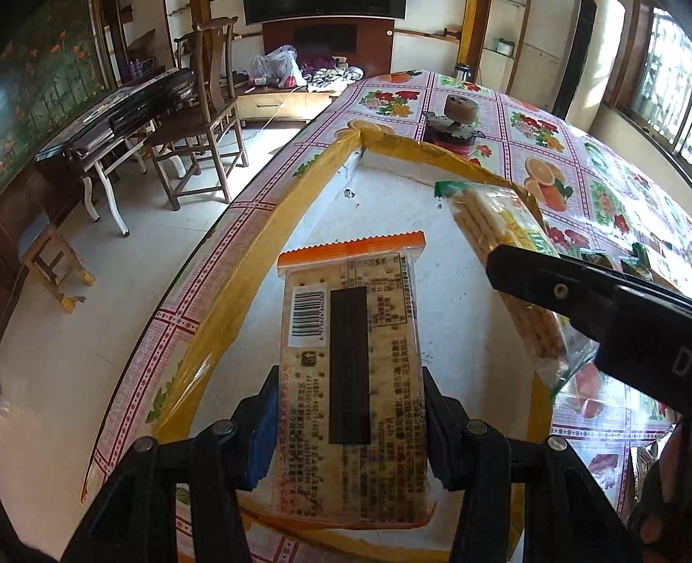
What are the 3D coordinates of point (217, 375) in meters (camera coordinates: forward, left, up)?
(0.146, 0.074, -0.053)

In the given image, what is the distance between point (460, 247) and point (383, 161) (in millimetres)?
110

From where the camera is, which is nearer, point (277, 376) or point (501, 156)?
point (277, 376)

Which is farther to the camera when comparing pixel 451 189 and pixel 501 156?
pixel 501 156

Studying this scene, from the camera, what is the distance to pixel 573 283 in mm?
67

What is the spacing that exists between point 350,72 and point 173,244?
170.9 centimetres

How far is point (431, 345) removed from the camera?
6.76 inches

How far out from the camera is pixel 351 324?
106 mm

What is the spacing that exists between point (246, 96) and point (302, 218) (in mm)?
2190

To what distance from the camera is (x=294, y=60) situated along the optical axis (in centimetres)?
156.8

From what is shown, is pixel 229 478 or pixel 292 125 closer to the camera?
pixel 229 478

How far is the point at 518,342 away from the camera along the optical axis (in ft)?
0.56

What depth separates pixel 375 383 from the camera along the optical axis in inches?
3.67

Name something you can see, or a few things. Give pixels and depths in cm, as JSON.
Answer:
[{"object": "yellow-rimmed box", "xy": [242, 282], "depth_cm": 14.8}, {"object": "orange-edged cracker pack", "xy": [351, 375], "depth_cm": 9.7}]

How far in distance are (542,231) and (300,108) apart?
2.11 metres

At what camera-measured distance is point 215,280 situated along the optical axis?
7.66 inches

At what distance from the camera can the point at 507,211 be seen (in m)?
0.12

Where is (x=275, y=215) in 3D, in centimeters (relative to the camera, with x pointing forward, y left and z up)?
(16.6, 4.3, 4.0)
